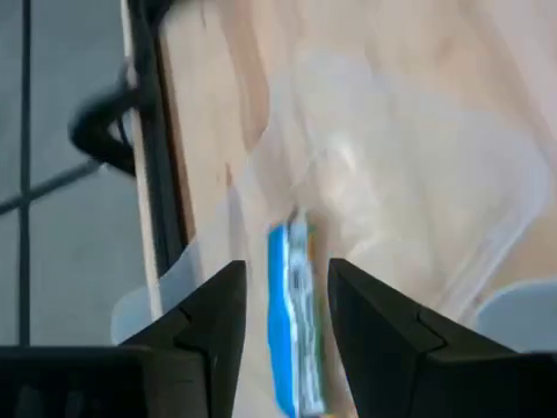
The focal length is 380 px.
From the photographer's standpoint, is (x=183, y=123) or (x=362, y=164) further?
(x=183, y=123)

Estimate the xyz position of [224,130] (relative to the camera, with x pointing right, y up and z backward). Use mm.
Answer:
(-44, 63, -301)

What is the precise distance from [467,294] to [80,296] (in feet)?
4.916

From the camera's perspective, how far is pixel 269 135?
285mm

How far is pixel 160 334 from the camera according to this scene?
0.204 ft

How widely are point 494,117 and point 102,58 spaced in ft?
6.144

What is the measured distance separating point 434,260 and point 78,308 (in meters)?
1.491

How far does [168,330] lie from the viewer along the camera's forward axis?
6.4 cm

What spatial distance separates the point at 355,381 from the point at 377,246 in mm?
158

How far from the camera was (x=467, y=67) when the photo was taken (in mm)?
243

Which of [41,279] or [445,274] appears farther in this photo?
[41,279]

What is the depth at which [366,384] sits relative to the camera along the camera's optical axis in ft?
0.264

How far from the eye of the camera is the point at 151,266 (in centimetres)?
27.6

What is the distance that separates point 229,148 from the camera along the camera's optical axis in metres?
0.295

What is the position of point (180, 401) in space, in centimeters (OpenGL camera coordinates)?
(-1.2, -2.3, -4.4)

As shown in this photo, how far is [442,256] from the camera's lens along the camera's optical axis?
0.223 meters

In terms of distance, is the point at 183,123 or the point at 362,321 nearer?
the point at 362,321
